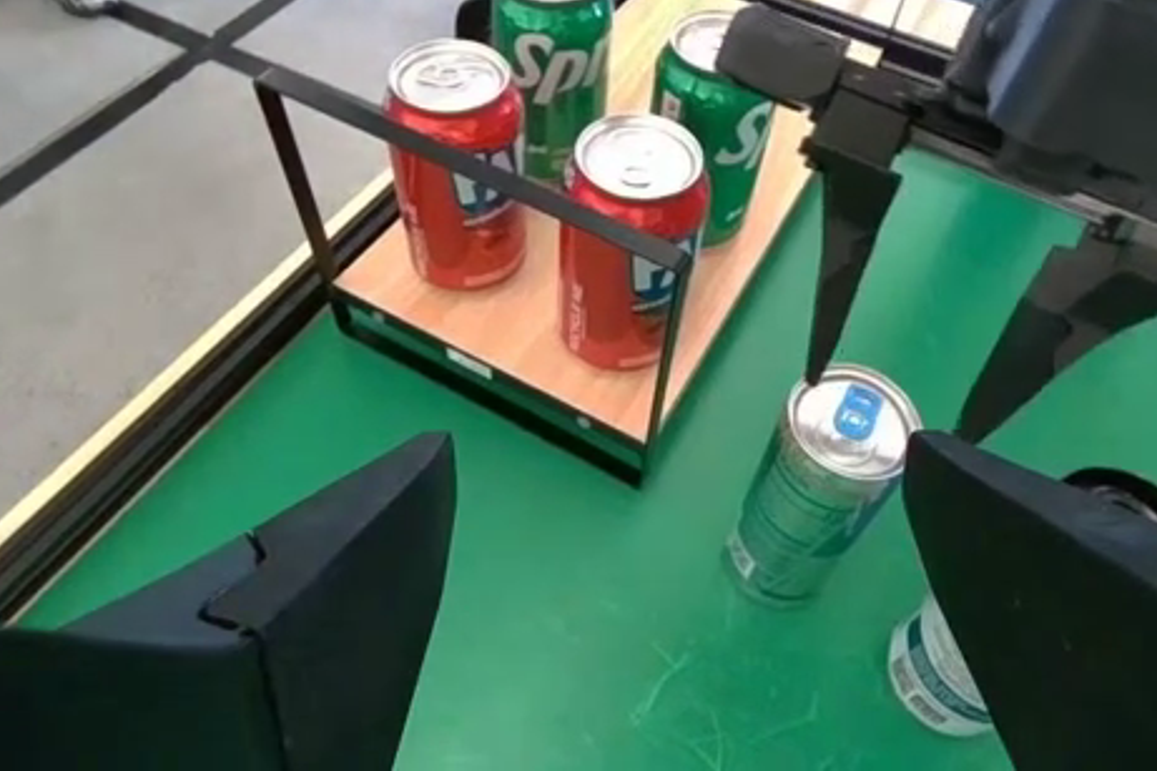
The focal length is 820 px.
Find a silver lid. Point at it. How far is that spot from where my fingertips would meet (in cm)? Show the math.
Where the fingertips would meet: at (683, 469), depth ≈ 11.0 cm
Silver lid: at (636, 154), depth ≈ 35.3 cm
Forward = object depth − fingertip depth = 35.3 − 11.0 = 24.3 cm
Right of the fingertips ≈ 0.2 cm
Down from the fingertips ≈ -9.4 cm
Straight-line distance = √(forward² + right² + down²) = √(24.3² + 0.2² + (-9.4)²) = 26.1 cm
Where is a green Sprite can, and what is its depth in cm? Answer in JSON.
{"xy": [726, 114], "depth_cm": 40.2}
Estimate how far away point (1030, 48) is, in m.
0.18
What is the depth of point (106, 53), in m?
2.10
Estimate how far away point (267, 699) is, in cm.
6.0
